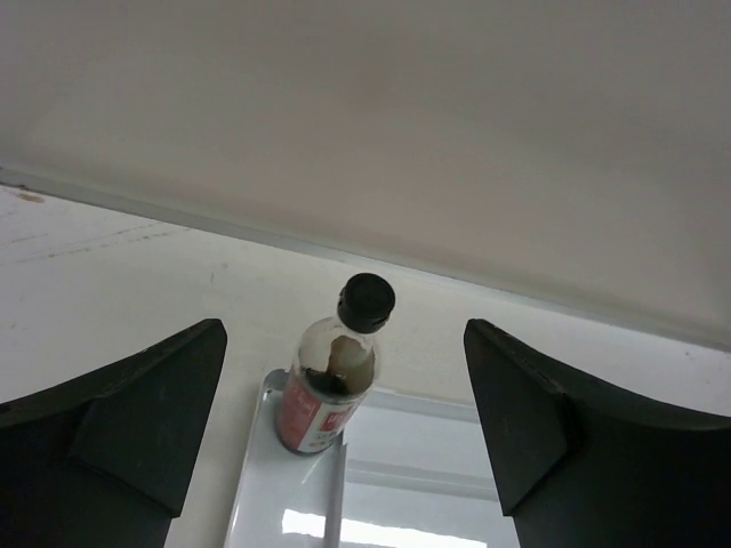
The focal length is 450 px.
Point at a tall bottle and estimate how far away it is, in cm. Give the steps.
Location: (336, 365)
Opposite edges: (298, 349), (375, 379)
Size in the image = sqrt((375 - 298)**2 + (379 - 349)**2) = 83 px
True size ~ 5.9 cm
Depth = focal length * true size / size in the image = 450 * 5.9 / 83 = 32.0 cm
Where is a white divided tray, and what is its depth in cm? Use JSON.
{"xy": [404, 482], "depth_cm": 44.5}
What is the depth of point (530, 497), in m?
0.094
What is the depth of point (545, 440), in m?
0.086
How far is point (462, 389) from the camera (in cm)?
52.8
